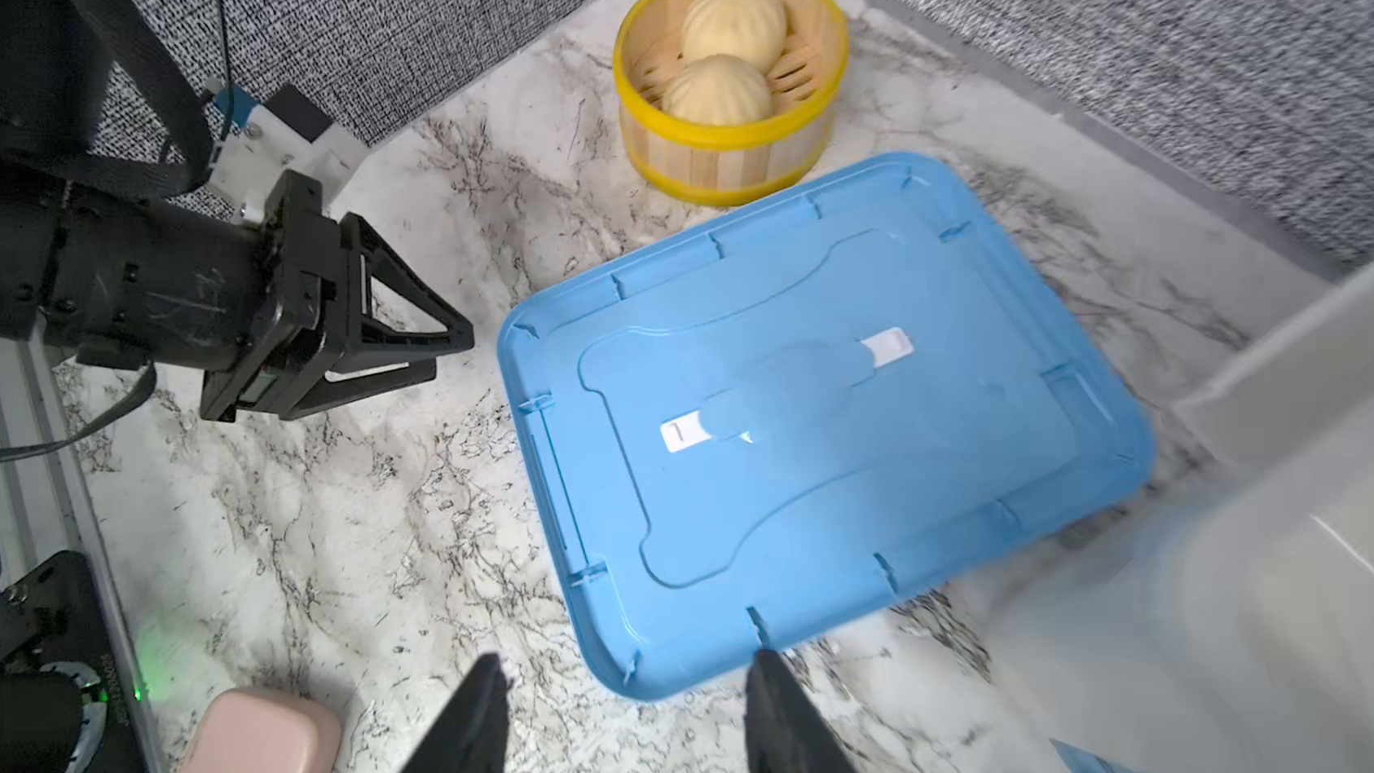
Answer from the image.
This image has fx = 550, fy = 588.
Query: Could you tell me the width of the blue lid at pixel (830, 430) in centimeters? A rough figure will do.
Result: 35 cm.
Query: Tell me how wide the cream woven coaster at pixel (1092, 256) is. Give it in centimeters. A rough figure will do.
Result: Cream woven coaster not found.
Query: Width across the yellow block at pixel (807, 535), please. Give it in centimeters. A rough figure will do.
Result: Not found.
